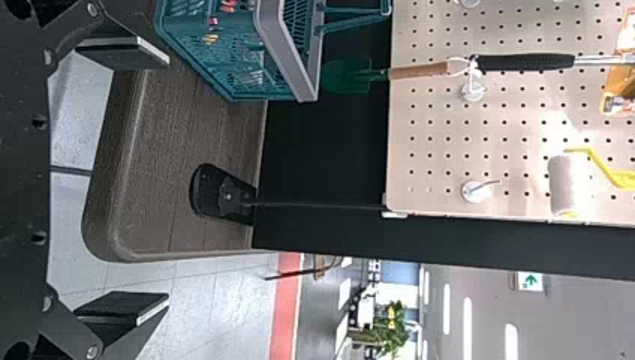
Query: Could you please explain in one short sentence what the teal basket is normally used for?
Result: It is normally used for carrying items, such as goods while shopping.
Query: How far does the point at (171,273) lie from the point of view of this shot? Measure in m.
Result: 1.583 metres
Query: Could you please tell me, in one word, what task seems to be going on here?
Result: Unclear
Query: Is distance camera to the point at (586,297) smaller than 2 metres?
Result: Nope
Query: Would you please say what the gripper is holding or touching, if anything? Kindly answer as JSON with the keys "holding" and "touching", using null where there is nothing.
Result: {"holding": null, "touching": null}
